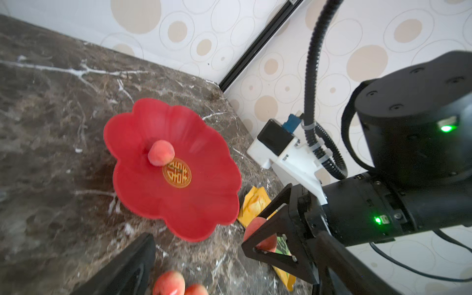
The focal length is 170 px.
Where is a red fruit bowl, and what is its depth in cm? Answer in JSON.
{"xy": [185, 193], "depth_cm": 30.8}
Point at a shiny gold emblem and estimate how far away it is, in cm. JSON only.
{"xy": [177, 174], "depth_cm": 31.8}
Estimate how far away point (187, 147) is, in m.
0.373
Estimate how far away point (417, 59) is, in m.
0.476
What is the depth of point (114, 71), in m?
0.350
